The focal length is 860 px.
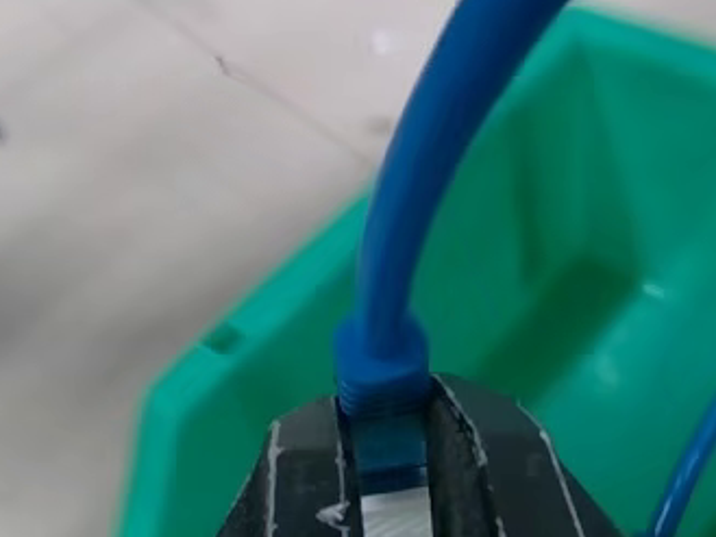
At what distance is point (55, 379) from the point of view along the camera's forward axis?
10.04 inches

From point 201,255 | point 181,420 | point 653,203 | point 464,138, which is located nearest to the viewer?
point 464,138

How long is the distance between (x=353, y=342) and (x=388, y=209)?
0.067ft

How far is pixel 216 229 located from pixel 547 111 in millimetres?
128

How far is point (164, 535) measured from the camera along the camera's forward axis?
155 mm

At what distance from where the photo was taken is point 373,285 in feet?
0.263

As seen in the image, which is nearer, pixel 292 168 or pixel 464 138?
pixel 464 138

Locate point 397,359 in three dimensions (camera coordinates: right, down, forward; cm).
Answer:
(0.4, 0.9, 8.7)

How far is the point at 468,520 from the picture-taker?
0.073 metres

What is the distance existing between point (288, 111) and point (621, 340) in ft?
0.508

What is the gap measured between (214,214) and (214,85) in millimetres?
71

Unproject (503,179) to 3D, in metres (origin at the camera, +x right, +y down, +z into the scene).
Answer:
(0.032, -0.020, 0.196)

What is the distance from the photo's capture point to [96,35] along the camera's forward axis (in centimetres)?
37.8

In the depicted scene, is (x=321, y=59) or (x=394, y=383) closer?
(x=394, y=383)

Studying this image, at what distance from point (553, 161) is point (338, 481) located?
14.8 cm

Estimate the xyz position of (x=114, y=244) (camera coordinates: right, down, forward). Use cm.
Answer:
(-8.3, -0.8, 29.0)

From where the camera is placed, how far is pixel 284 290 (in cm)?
16.4

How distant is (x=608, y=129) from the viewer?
0.210m

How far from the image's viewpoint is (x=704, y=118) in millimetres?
198

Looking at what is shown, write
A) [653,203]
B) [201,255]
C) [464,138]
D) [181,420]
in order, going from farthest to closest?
[201,255] → [653,203] → [181,420] → [464,138]

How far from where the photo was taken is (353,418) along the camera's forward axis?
0.090m

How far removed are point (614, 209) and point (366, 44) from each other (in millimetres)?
147
